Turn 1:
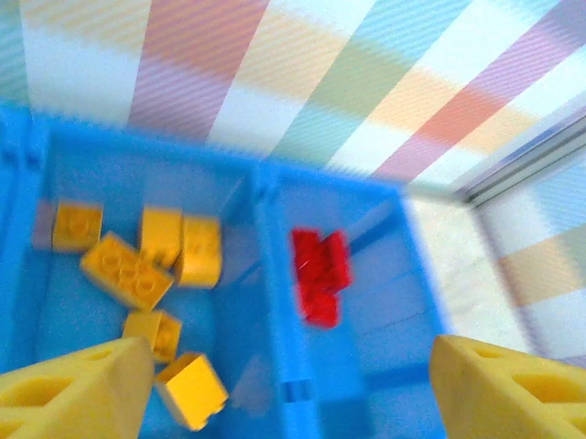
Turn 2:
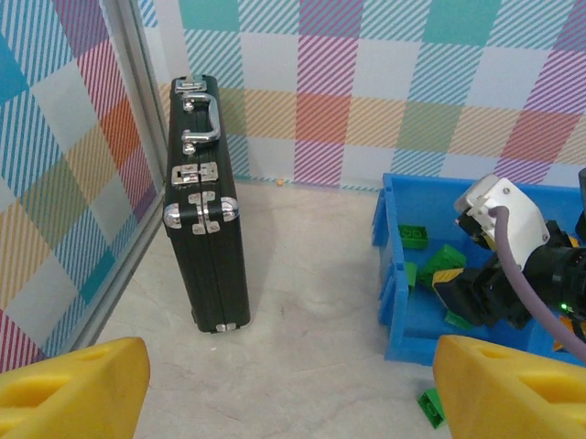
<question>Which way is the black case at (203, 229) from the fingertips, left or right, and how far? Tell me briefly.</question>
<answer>Best guess: 73 mm left.</answer>
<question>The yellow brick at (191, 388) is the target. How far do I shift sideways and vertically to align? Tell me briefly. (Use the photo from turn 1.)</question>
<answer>It needs 69 mm left and 145 mm down.</answer>
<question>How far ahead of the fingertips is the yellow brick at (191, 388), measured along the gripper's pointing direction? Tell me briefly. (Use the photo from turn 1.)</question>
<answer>I'd say 106 mm.</answer>
